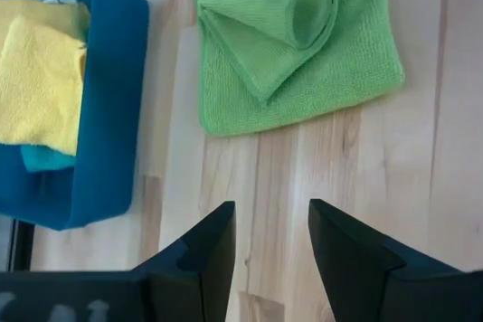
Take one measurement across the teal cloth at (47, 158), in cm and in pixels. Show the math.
Actual size ~ 2.8 cm
Opposite edges: (47, 147), (47, 170)
Size in the image = 170 - 147 = 23 px
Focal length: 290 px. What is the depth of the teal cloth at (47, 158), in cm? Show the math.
Depth = focal length * actual size / size in the image = 290 * 2.8 / 23 = 35.3 cm
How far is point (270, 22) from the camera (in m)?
0.199
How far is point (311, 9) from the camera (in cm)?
20.0
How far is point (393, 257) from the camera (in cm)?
6.3
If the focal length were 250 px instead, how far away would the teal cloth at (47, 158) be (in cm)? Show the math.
Depth = focal length * actual size / size in the image = 250 * 2.8 / 23 = 30.4 cm
